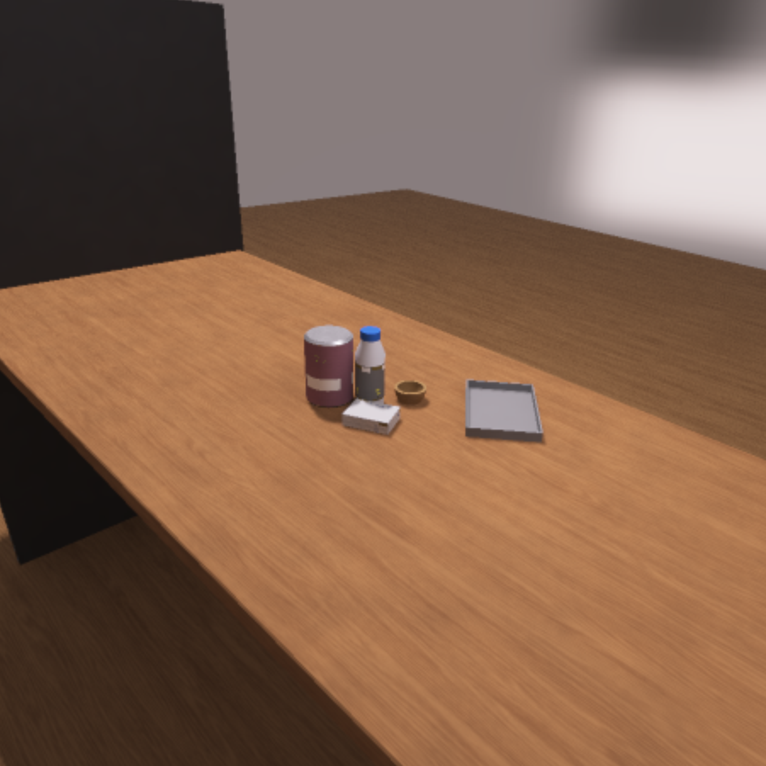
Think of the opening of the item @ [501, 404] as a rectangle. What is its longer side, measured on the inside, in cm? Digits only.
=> 15.4
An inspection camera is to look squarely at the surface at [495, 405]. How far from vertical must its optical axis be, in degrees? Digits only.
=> 0
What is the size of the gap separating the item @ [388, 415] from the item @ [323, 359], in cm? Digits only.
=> 2.0
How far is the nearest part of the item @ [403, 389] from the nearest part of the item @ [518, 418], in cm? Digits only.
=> 6.4
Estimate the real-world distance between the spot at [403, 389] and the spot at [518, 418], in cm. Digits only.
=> 19.2
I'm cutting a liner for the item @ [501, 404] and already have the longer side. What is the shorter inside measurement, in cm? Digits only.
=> 10.6
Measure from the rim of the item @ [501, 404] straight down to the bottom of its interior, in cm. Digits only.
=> 1.3
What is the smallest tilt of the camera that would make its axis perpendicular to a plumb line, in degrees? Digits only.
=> 26
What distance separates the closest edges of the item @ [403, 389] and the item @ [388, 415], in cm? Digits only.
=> 3.9
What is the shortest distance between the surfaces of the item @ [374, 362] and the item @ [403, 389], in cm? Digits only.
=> 1.8
